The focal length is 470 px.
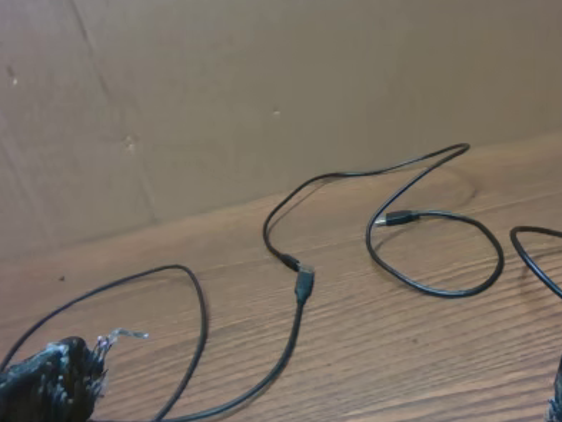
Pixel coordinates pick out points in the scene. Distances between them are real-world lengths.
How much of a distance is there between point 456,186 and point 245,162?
0.275 metres

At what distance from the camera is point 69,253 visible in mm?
645

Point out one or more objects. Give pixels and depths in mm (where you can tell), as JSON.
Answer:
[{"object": "loop cable", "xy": [303, 283]}, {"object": "brown cardboard wall", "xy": [308, 55], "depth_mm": 565}]

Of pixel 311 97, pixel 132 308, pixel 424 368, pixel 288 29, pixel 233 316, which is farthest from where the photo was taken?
pixel 311 97

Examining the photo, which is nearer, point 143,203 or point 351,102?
point 351,102

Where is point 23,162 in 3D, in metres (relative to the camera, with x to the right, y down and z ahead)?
(-0.324, -0.063, 0.624)

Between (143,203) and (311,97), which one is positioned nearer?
(311,97)

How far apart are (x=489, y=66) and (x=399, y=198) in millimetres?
216

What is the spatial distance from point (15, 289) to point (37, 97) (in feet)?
0.758

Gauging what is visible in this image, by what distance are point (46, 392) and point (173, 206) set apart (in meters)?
0.581

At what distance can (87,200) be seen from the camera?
649mm

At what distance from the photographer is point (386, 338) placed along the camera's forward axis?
0.352 m

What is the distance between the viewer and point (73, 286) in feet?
1.834

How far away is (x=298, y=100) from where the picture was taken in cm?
59.1

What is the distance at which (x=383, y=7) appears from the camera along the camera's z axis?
1.772ft

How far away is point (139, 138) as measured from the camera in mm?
612

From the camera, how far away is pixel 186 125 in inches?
23.79

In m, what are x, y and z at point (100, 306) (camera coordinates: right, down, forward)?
(-0.183, 0.098, 0.504)
